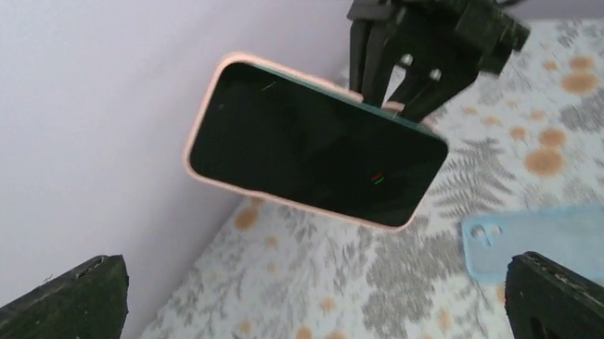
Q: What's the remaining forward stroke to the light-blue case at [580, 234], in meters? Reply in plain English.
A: The approach-axis offset between the TCP and the light-blue case at [580, 234] is 0.256 m.
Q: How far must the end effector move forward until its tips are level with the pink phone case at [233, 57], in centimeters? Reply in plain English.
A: Along the gripper's pointing direction, the pink phone case at [233, 57] lies ahead of the fingertips by 12.9 cm.
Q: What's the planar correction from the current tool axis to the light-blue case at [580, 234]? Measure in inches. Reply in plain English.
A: In gripper coordinates, pointing the fingers straight at the light-blue case at [580, 234] calls for a shift of 10.8 in to the right and 7.7 in down.
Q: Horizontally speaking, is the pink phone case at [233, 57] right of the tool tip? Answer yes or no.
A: no
